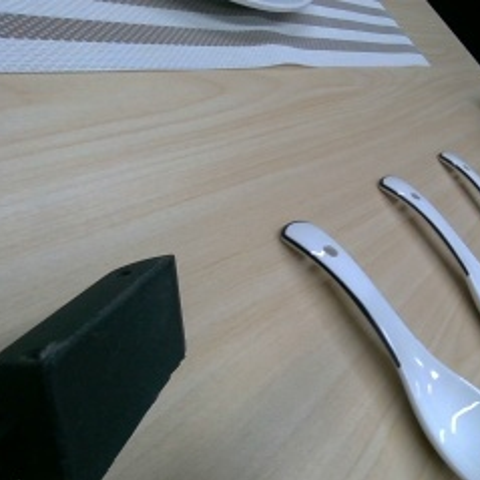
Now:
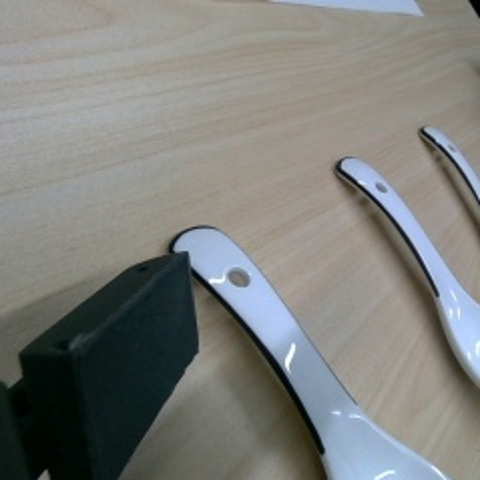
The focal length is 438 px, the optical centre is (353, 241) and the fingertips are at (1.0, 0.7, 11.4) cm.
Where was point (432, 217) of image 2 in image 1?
[457, 221]
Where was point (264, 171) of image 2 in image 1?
[330, 186]
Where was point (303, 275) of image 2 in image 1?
[367, 258]
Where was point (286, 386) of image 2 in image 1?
[371, 324]
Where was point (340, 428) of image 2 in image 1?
[411, 355]
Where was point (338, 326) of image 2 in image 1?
[396, 294]
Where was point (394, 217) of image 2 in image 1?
[428, 217]
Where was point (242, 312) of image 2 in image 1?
[338, 273]
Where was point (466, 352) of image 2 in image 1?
out of view
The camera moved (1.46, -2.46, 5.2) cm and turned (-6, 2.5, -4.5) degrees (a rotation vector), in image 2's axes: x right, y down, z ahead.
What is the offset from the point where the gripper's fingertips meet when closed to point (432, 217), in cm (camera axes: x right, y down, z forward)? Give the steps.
Match in image 1: (457, 221)
Lens distortion: small
Corrected for the turn = (457, 221) rotated by (6, -2.5, 4.5) degrees = (441, 183)
Parallax in y = 183 − 217 = -34 px
Pixels from centre = 183 − 241 = -58 px
Depth = (focal length × move down − pixels from centre × move ahead) / parallax = (438 × (-2.46) − (-58) × 5.2) / (-34) = (-1077.48 − (-301.6)) / (-34) = -775.88 / (-34) = 22.8 cm
Right of the camera = (x − centre x) × depth / focal length = (432 − 353) × 22.8 / 438 = 4.1 cm
Down from the camera = (y − centre y) × depth / focal length = (217 − 241) × 22.8 / 438 = -1.2 cm
From the fingertips = (right, down, depth) − fingertips = (4.1, -1.2, 22.8) − (1.0, 0.7, 11.4) = (3.1, -1.9, 11.4) cm
Between the fingers? no
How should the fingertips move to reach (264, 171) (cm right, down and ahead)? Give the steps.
Match in image 1: (330, 186)
Lens distortion: small
Corrected for the turn = (330, 186) rotated by (6, -2.5, 4.5) degrees = (316, 136)
Parallax in x = 316 − 264 = 52 px
Pixels from centre = 316 − 353 = -37 px
Depth = (focal length × move right − pixels from centre × move ahead) / parallax = (438 × 1.46 − (-37) × 5.2) / 52 = (639.48 − (-192.4)) / 52 = 831.88 / 52 = 16.0 cm
Right of the camera = (x − centre x) × depth / focal length = (264 − 353) × 16.0 / 438 = -3.3 cm
Down from the camera = (y − centre y) × depth / focal length = (171 − 241) × 16.0 / 438 = -2.6 cm
From the fingertips = (right, down, depth) − fingertips = (-3.3, -2.6, 16.0) − (1.0, 0.7, 11.4) = (-4.3, -3.3, 4.6) cm
Between the fingers? no
